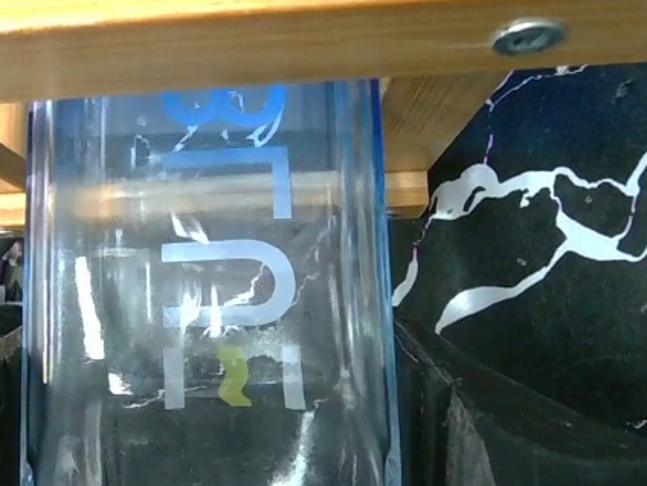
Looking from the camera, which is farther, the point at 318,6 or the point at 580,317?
the point at 580,317

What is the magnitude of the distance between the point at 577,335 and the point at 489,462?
8.7cm

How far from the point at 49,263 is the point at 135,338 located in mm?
18

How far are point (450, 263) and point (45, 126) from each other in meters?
0.11

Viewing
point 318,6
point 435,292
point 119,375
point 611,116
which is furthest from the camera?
point 435,292

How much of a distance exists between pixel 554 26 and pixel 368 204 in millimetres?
40

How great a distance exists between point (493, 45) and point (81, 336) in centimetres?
7.0

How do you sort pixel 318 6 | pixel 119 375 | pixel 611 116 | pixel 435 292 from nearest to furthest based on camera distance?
pixel 318 6, pixel 119 375, pixel 611 116, pixel 435 292

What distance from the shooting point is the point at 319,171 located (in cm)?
10.3

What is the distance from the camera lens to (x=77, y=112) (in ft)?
0.33

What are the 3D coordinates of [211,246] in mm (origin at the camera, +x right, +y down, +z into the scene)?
(-17, 1, 100)

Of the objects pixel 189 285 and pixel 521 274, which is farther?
pixel 521 274

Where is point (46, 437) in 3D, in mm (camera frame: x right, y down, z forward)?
(-42, 29, 96)

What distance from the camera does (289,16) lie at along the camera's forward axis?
6.8cm

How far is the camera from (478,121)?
6.90 inches

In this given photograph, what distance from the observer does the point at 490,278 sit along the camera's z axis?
170 mm

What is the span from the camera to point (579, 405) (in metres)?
0.15

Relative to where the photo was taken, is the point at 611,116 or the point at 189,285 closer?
the point at 189,285

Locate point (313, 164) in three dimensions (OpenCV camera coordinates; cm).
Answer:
(-0.2, -1.2, 10.3)

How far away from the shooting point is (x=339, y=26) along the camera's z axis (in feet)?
0.23

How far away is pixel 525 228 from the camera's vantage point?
164mm

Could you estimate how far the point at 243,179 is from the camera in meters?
0.10

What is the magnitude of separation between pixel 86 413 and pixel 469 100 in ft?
0.27
